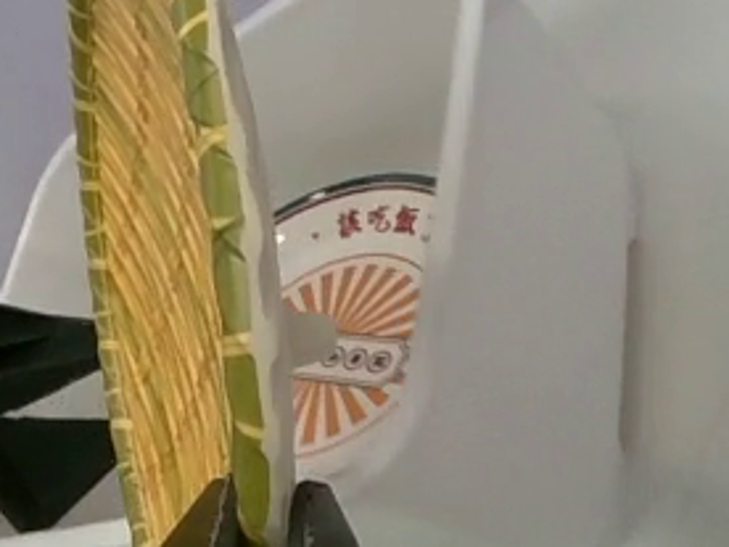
### What distance is the surface at (51, 130) from the camera at in mm? A rough figure will do. Spell it out.
six hundred sixty-three millimetres

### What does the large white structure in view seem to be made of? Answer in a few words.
Smooth white plastic

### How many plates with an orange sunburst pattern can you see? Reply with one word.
One

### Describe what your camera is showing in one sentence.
A yellow and green plate with a woven look is seen nearly edge-on between black gripper fingers, in front of a white structure with an orange sunburst plate with red Chinese characters behind it.

### Measure the straight-line distance from the round yellow woven-look plate at (162, 194) to the surface at (614, 175). Answer in mm. A rough figure will do. Spell it out.
three hundred seventeen millimetres

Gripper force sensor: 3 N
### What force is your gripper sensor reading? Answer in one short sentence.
My gripper force sensor reads 3 N.

